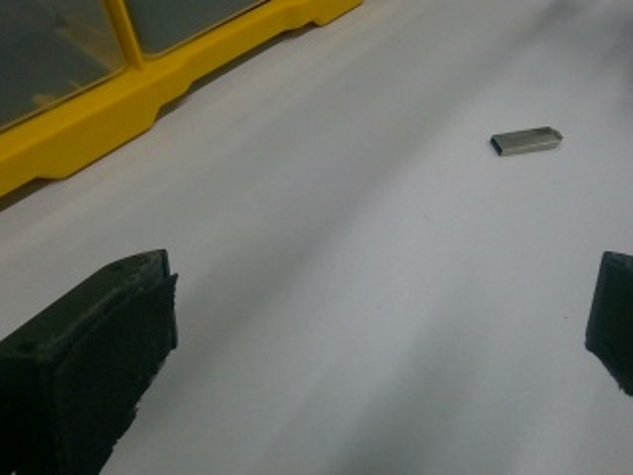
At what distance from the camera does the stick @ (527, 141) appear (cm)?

22.1 cm

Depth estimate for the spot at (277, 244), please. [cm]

18.5 cm

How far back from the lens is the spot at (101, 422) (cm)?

6.7 cm

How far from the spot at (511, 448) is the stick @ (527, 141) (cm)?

15.5 cm

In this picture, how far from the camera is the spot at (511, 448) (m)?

0.137 m

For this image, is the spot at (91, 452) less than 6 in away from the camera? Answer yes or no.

Yes

